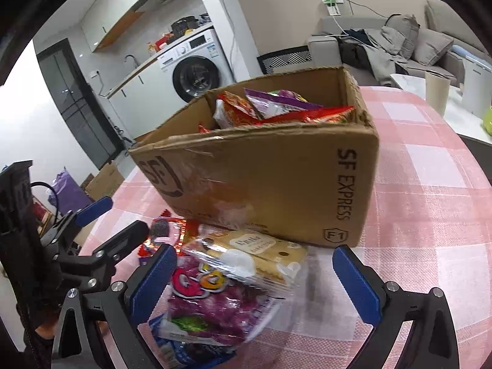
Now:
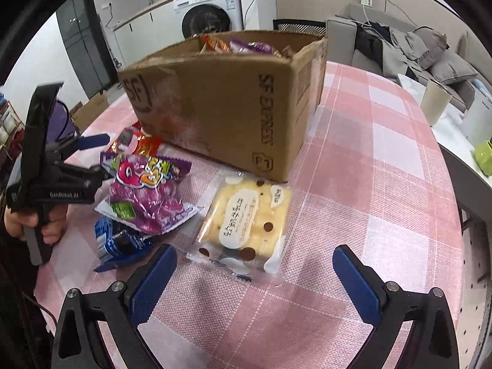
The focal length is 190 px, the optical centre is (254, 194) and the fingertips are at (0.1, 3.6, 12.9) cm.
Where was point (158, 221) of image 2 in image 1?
[238, 327]
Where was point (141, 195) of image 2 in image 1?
[209, 305]
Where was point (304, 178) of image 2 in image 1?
[371, 233]
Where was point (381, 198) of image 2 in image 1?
[440, 225]
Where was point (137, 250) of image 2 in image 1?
[215, 356]
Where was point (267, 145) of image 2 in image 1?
[343, 220]
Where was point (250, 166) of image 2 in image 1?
[319, 240]
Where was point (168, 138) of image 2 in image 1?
[210, 221]
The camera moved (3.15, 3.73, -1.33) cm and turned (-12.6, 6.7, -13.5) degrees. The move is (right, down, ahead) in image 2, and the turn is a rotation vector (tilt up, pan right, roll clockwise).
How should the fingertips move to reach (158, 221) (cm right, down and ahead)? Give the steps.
Same point in image 1: (238, 327)
Lens distortion: too large to triangulate
Estimated depth ≈ 12.9 cm
Right of the camera ≈ -7.2 cm
Down from the camera ≈ 2.0 cm
Offset = (right, down, depth) − fingertips = (-7.2, 2.0, 12.9) − (0.1, 3.6, 12.9) = (-7.3, -1.6, 0.0) cm
Is that point where the fingertips would close? no
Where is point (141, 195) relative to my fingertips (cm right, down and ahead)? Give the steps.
Same point in image 1: (209, 305)
Lens distortion: too large to triangulate
Estimated depth ≈ 12.5 cm
Right of the camera ≈ -8.6 cm
Down from the camera ≈ 0.1 cm
Offset = (right, down, depth) − fingertips = (-8.6, 0.1, 12.5) − (0.1, 3.6, 12.9) = (-8.7, -3.5, -0.4) cm
Is that point where the fingertips would close? no
